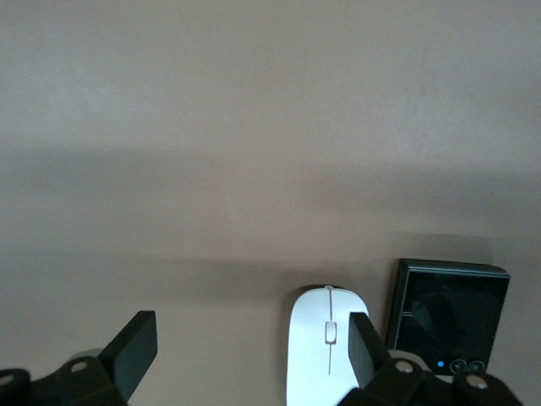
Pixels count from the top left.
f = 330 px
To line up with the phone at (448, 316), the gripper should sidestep right.
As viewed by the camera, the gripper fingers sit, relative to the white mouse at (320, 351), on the left.
